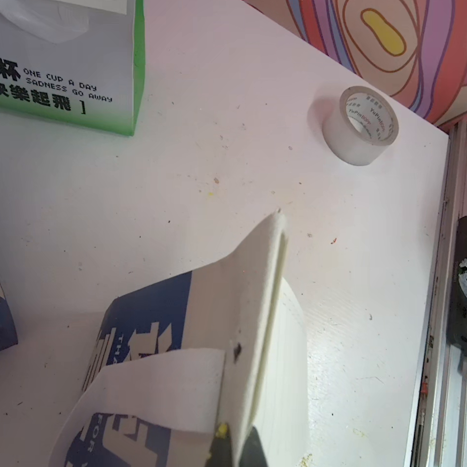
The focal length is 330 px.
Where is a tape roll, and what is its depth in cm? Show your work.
Position in the image: (351, 123)
Endpoints: (333, 151), (385, 99)
Apparent size = sqrt((385 - 333)^2 + (151 - 99)^2) = 74 px
Physical size ≈ 10.9 cm
Depth = focal length * physical size / apparent size = 330 * 10.9 / 74 = 48.6 cm
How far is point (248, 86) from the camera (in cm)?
47.9
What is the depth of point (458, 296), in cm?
45.1
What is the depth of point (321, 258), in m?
0.420
